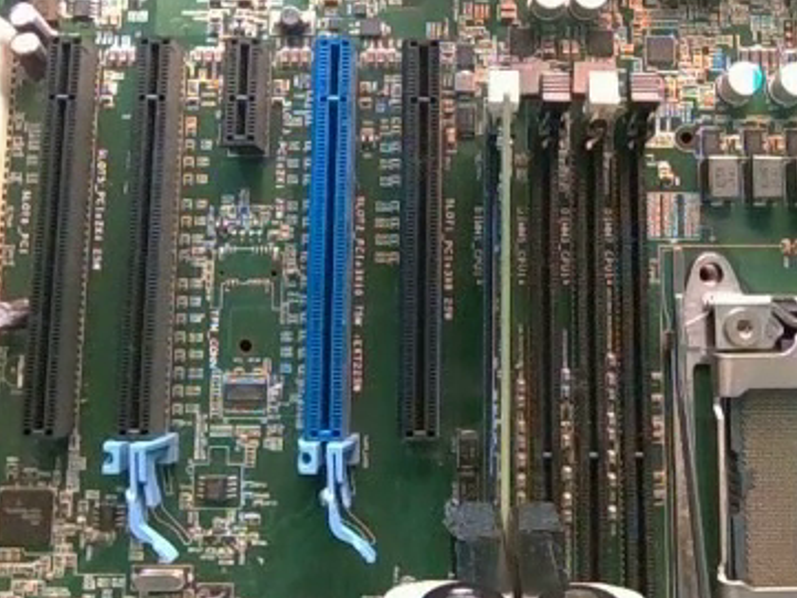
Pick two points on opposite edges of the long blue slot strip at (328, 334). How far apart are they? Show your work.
Actual size ≈ 11.0 cm
Edge pixels: (317, 38), (337, 537)
Size in pixels = √((337 - 317)² + (537 - 38)²) = 499 px
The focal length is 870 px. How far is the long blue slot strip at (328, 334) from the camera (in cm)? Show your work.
Depth = focal length · actual size / size in pixels = 870 · 11.0 / 499 = 19.2 cm
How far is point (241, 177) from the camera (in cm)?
20.6
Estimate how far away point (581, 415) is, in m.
0.198
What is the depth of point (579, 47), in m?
0.213
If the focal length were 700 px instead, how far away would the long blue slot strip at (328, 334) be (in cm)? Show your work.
Depth = focal length · actual size / size in pixels = 700 · 11.0 / 499 = 15.4 cm
